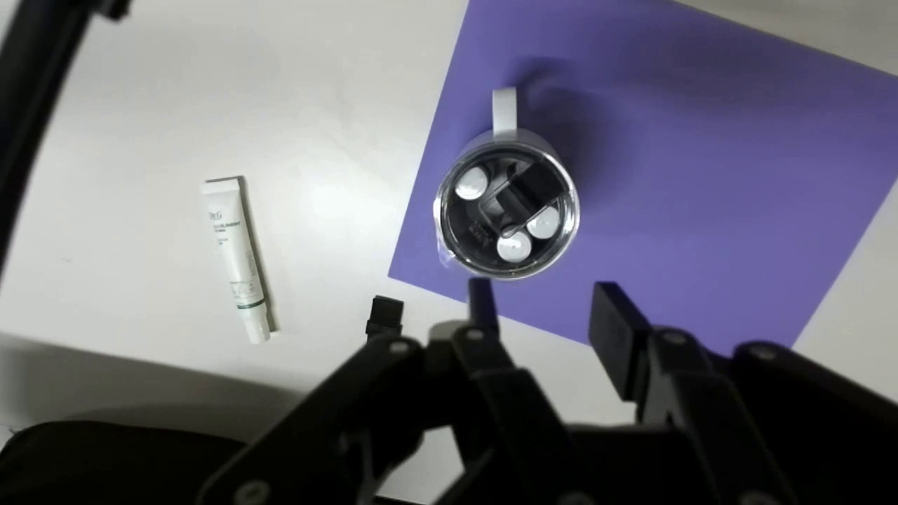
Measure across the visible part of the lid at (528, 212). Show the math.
True size ≈ 8.4 cm
Edge pixels: (442, 181), (576, 230)
Size in pixels = √((576 - 442)² + (230 - 181)²) = 143 px
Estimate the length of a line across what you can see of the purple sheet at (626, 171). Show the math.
True size ≈ 33.0 cm
Edge pixels: (436, 114), (859, 241)
Size in pixels = √((859 - 436)² + (241 - 114)²) = 442 px
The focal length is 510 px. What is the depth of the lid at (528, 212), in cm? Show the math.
Distance = focal length × true size / size in pixels = 510 × 8.4 / 143 = 30.0 cm
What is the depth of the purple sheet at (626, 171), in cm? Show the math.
Distance = focal length × true size / size in pixels = 510 × 33.0 / 442 = 38.1 cm
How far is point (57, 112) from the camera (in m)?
0.419
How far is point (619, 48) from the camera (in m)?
0.360
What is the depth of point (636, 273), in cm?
41.1
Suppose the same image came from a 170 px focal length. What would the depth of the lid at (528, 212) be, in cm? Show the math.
Distance = focal length × true size / size in pixels = 170 × 8.4 / 143 = 10.0 cm
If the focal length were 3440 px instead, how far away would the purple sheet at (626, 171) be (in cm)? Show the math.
Distance = focal length × true size / size in pixels = 3440 × 33.0 / 442 = 256.8 cm
